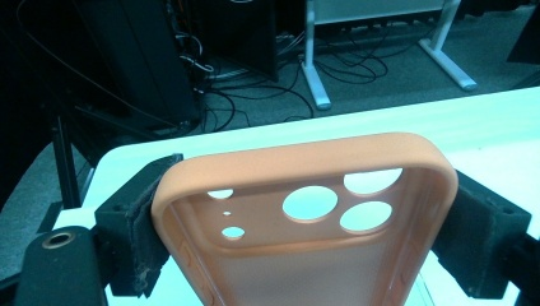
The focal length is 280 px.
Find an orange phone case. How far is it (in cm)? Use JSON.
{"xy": [297, 260], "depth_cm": 9.2}
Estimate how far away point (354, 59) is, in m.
1.640
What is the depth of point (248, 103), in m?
1.447
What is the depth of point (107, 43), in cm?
97.8
